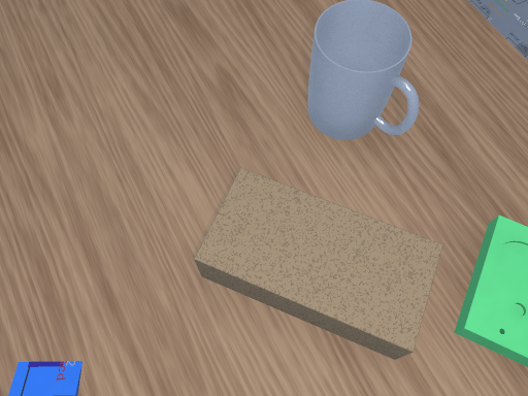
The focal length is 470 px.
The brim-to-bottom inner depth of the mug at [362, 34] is 11.4 cm.
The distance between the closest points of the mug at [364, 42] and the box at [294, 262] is 9.9 cm.
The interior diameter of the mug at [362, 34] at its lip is 8.7 cm.
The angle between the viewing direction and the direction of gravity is 25 deg.
